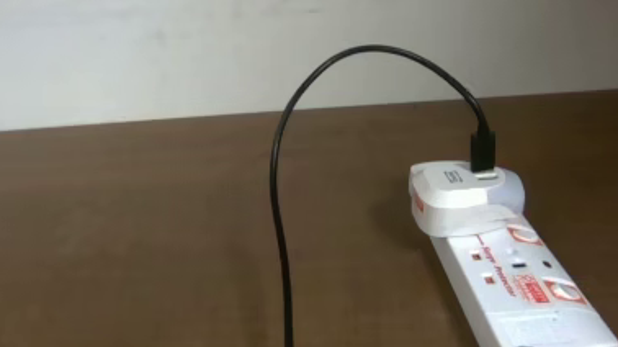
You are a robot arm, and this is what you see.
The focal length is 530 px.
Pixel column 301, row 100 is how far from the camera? 24.6 inches.
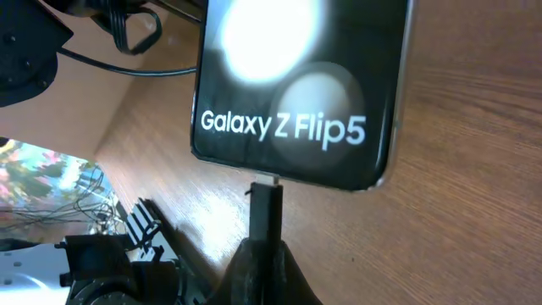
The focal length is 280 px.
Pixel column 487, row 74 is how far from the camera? 10.0 inches.
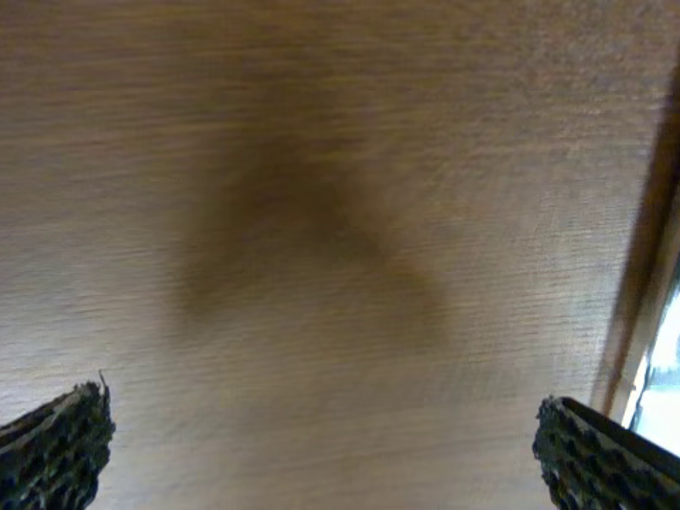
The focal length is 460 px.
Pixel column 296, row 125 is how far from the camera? 3.7 inches.
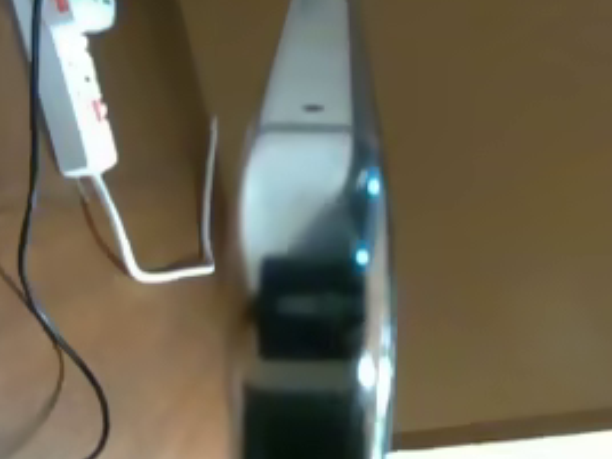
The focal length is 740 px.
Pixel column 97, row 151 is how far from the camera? 22.5 inches.
